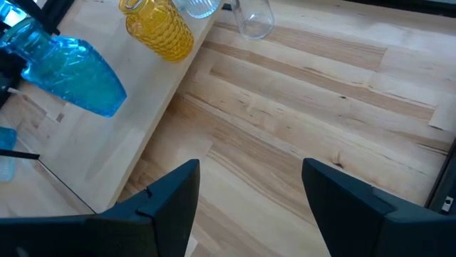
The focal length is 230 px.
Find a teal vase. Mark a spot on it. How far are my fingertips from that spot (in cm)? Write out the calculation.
Where the fingertips would meet: pixel (255, 168), depth: about 10.9 cm
Teal vase: pixel (67, 68), depth: about 25.3 cm
Ahead = object depth - fingertip depth = 25.3 - 10.9 = 14.4 cm
Right of the fingertips: about -19.4 cm
Down from the fingertips: about -8.5 cm
Distance = sqrt(ahead^2 + right^2 + down^2) = sqrt(14.4^2 + (-19.4)^2 + (-8.5)^2) = 25.6 cm
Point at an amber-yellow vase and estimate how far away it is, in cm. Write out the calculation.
Pixel: (155, 24)
Opposite edges: (136, 39), (178, 12)
Size in the image = sqrt((178 - 136)^2 + (39 - 12)^2) = 50 px
Physical size: about 6.7 cm
Depth = focal length * physical size / size in the image = 230 * 6.7 / 50 = 30.8 cm
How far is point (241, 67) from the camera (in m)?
0.37
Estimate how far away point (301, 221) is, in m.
0.28
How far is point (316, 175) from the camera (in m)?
0.09
